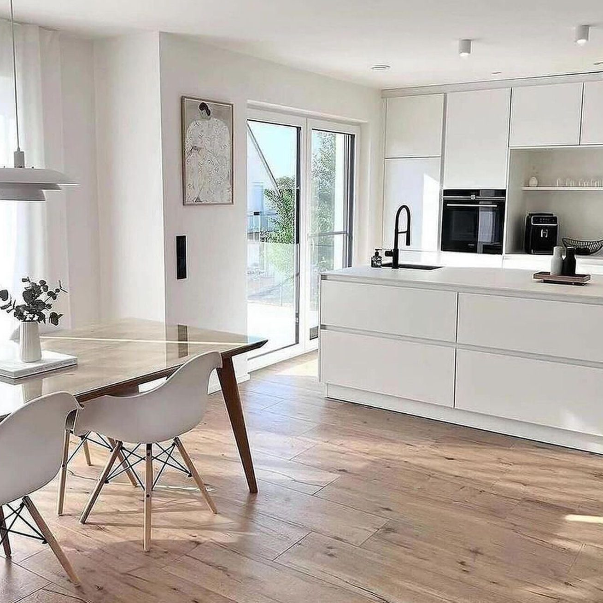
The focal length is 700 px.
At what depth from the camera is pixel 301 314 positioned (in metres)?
6.32

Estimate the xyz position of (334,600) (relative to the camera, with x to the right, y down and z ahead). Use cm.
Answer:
(12, 108, 256)

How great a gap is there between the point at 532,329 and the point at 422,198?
287 cm

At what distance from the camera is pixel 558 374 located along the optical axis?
401 cm

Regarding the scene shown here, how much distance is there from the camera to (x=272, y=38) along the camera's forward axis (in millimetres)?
4552

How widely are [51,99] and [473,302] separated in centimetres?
295

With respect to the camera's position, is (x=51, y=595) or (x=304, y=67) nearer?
(x=51, y=595)

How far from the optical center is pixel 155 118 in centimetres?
452

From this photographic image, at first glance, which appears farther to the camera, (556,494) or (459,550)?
(556,494)

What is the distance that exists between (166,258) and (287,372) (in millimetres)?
1575

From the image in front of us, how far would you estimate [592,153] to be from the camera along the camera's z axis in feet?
20.4

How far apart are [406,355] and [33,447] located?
2.73 metres

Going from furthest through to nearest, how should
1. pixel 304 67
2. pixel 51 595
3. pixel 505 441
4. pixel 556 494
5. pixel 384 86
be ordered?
pixel 384 86 → pixel 304 67 → pixel 505 441 → pixel 556 494 → pixel 51 595

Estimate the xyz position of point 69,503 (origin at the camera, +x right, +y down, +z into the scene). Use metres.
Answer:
(-1.09, 0.95, 3.31)

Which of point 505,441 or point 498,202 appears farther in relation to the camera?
point 498,202

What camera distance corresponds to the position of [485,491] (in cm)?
351

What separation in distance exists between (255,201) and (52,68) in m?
1.83

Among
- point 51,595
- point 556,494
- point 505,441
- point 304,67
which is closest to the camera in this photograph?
point 51,595

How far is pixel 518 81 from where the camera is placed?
604cm

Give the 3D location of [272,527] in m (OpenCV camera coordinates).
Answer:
(-0.13, 0.99, 3.11)

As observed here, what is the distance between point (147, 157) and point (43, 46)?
0.91 m

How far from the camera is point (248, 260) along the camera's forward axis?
558 centimetres

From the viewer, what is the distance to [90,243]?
493 centimetres
